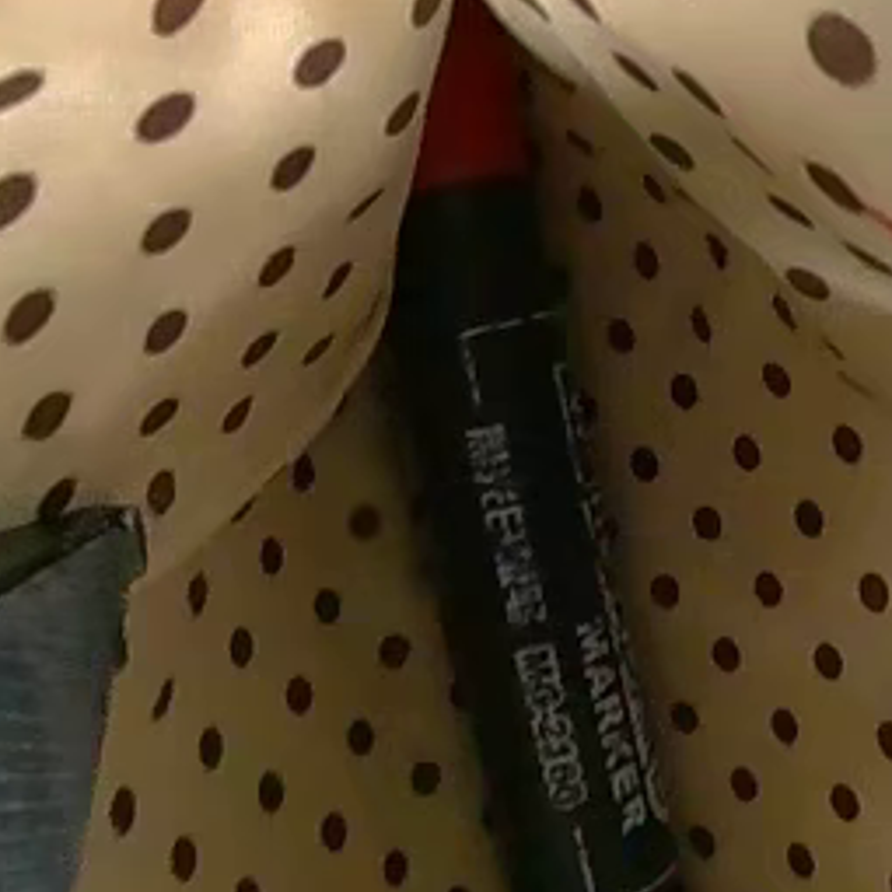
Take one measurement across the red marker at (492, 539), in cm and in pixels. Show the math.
True size ≈ 1.7 cm
Edge pixels: (434, 551), (596, 518)
Apparent size = sqrt((596 - 434)^2 + (551 - 518)^2) = 165 px
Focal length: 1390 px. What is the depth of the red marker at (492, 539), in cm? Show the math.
Depth = focal length * true size / apparent size = 1390 * 1.7 / 165 = 14.3 cm
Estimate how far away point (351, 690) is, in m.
0.15
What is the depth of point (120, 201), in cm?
8.1
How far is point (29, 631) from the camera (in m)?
0.08
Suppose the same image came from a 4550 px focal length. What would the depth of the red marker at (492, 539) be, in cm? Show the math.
Depth = focal length * true size / apparent size = 4550 * 1.7 / 165 = 46.9 cm
